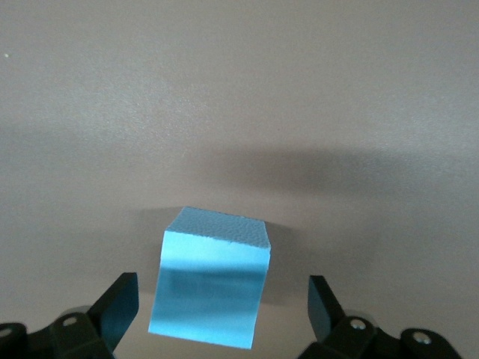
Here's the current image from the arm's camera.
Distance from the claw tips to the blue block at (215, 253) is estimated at 3.0 cm.
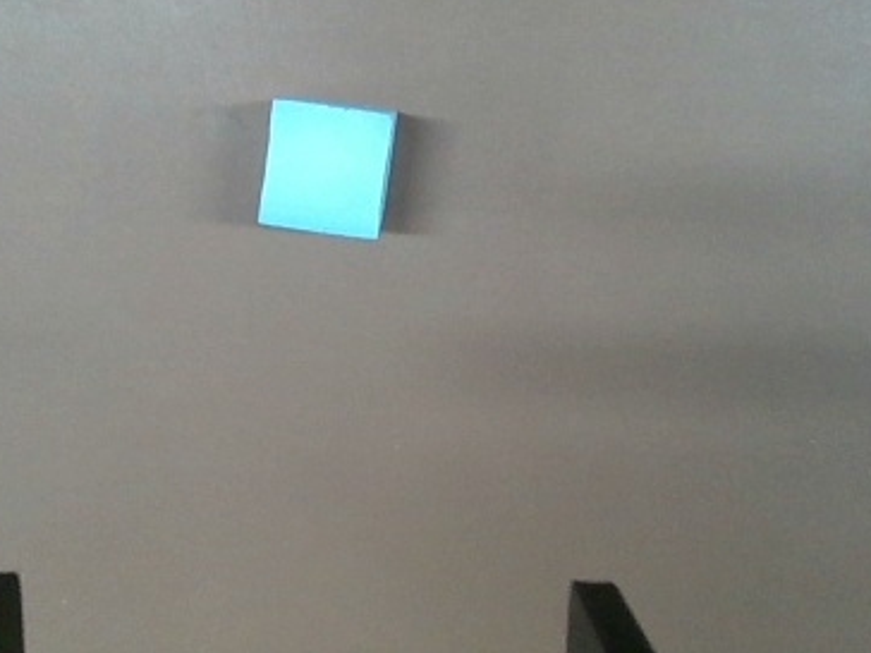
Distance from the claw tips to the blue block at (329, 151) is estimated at 30.6 cm.
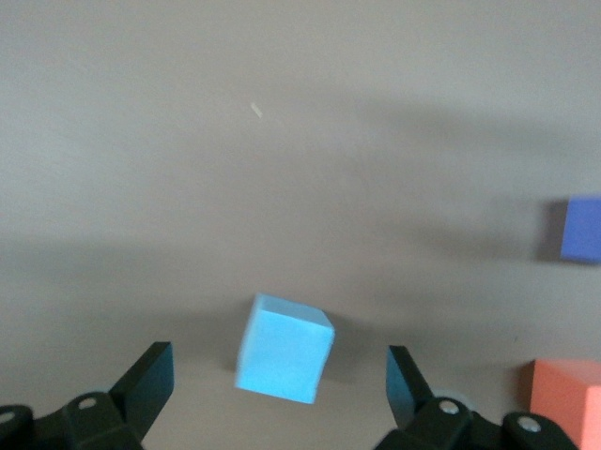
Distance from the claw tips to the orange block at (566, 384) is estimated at 28.3 cm.
